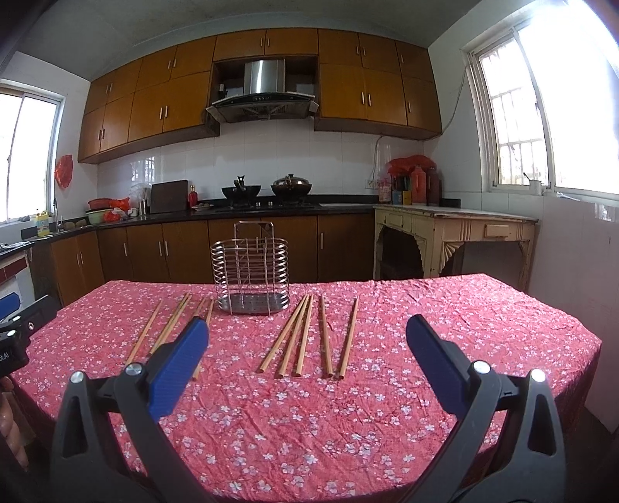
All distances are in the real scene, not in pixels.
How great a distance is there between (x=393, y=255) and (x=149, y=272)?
5.989 feet

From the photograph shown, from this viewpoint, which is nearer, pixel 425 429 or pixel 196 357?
pixel 196 357

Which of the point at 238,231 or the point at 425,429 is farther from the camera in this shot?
the point at 238,231

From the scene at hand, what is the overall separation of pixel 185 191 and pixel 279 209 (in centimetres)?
102.0

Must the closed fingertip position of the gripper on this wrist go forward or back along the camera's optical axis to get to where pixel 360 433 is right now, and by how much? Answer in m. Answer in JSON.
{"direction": "forward", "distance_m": 0.050}

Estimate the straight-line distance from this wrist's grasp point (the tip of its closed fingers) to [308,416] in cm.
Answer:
15.4

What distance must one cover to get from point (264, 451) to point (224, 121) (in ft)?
7.467

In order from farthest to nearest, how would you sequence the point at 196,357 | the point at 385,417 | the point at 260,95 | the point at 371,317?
the point at 260,95 → the point at 371,317 → the point at 385,417 → the point at 196,357

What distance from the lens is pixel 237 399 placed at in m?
0.223

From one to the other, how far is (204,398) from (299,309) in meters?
0.262

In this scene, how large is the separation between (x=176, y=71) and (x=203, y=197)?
1256 mm

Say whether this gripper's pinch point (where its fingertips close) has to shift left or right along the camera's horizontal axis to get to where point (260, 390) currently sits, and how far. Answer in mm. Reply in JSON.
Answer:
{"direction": "left", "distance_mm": 58}

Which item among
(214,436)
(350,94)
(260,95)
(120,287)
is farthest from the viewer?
(350,94)

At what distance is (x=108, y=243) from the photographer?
1467 millimetres

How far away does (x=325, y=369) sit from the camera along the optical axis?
283mm

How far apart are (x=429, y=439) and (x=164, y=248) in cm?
181.9

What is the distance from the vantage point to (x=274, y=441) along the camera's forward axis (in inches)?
6.77

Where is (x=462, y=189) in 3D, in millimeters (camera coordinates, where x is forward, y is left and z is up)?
(1567, -1234, 502)

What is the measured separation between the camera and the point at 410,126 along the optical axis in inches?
65.83

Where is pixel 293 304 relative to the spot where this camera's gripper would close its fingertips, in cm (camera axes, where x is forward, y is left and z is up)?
(35.0, 3.1, -7.0)

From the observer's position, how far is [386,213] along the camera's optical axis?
1324 millimetres

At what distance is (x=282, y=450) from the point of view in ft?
0.528

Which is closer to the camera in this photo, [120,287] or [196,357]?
[196,357]

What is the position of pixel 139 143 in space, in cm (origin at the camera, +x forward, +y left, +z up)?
(159.8, 154.2, 99.4)

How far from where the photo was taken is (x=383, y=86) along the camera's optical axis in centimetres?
156.9

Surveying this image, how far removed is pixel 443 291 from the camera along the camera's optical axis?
525 millimetres

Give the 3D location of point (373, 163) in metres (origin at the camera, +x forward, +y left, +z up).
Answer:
(2.077, -0.615, 0.840)
